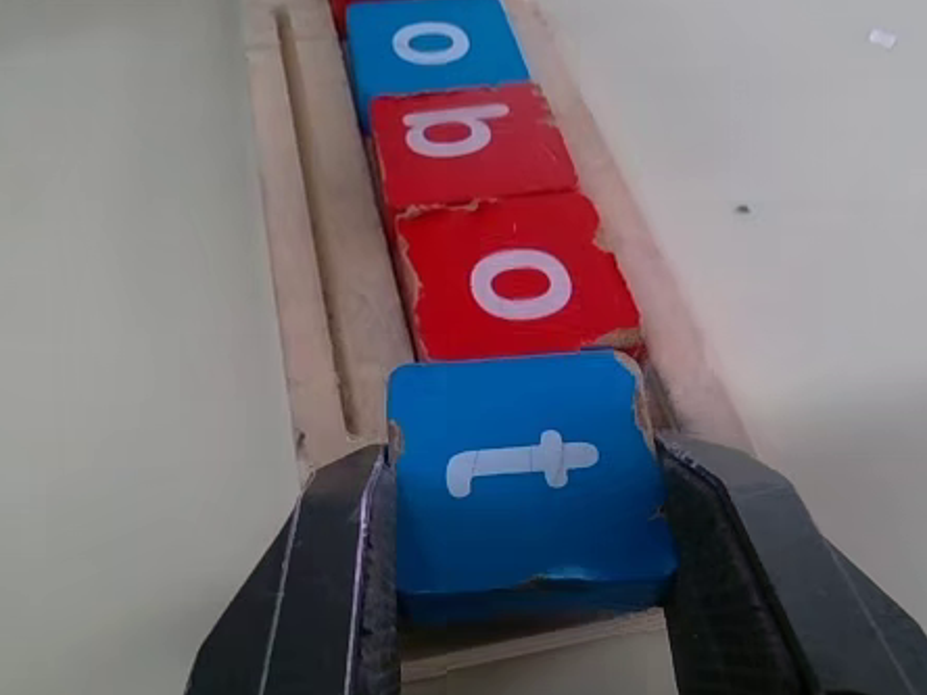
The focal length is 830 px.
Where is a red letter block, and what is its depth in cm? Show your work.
Location: (458, 147)
Endpoints: (377, 158), (559, 131)
Size in the image = √((559 - 377)² + (158 - 131)²) = 184 px
True size ≈ 3.0 cm
Depth = focal length × true size / size in the image = 830 × 3.0 / 184 = 13.5 cm
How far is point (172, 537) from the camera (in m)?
0.11
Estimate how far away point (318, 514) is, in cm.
7.9
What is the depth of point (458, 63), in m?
0.15
